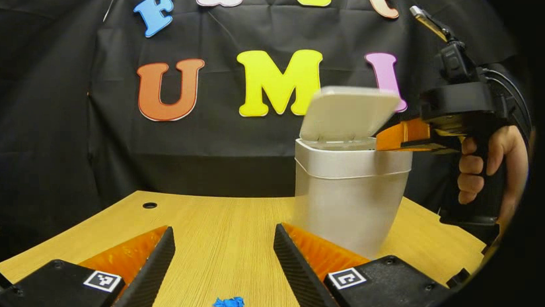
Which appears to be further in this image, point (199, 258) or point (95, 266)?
point (199, 258)

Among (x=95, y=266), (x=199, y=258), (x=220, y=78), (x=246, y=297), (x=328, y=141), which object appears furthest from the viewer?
(x=220, y=78)

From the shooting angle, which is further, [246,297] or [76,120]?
[76,120]

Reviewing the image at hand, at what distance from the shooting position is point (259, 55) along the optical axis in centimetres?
70.6

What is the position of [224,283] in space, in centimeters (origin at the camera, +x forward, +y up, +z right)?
(29.1, -25.3, -6.5)

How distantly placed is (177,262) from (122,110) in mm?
670

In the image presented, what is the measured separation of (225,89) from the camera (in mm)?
712

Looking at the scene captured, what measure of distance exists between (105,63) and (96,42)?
0.514 ft

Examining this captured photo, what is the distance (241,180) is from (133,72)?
646 millimetres

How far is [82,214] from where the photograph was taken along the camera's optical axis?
1.903ft

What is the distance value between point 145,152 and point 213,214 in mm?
384

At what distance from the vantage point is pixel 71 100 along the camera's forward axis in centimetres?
50.7

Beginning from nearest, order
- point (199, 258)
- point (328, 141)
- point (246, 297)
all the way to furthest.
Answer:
point (246, 297) → point (199, 258) → point (328, 141)

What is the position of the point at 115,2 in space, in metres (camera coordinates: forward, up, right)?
(0.542, 0.834, -0.701)

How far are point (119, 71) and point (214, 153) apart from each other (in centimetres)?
55.4

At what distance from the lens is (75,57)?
47.5 cm

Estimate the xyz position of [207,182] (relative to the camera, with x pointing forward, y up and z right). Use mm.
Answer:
(740, -125, -236)

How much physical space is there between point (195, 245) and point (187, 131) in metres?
0.47

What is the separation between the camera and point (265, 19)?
693 millimetres

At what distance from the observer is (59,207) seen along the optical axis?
0.47 m

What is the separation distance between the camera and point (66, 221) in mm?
490

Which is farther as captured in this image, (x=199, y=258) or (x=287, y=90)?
(x=287, y=90)

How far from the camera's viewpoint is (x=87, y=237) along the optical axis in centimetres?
30.9
